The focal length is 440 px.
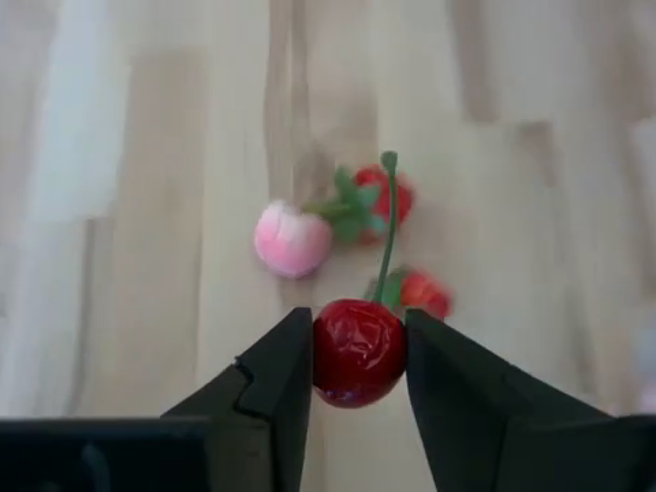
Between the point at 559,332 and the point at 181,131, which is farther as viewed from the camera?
the point at 181,131

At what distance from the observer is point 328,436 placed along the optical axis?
0.614 feet

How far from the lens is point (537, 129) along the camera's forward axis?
0.229 m

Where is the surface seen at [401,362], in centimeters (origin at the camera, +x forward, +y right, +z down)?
(9.9, 1.6, 2.6)

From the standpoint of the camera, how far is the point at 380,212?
0.620 feet

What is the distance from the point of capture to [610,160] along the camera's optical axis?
22.5cm

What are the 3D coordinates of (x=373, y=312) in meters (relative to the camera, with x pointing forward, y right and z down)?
(0.102, 0.010, 0.015)

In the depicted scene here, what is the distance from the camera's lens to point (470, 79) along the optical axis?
0.775 feet

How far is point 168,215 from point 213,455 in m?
0.194

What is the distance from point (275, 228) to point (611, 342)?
15.8 cm

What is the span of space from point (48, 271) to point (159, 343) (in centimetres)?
6.5

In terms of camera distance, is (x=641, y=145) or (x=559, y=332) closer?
(x=559, y=332)

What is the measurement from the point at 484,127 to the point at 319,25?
106 mm

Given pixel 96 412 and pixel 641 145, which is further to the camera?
pixel 641 145

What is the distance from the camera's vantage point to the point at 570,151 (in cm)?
22.6

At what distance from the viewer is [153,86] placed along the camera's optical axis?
0.232 meters

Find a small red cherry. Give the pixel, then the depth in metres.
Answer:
(360, 358), 0.095 metres

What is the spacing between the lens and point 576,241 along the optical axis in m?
0.213
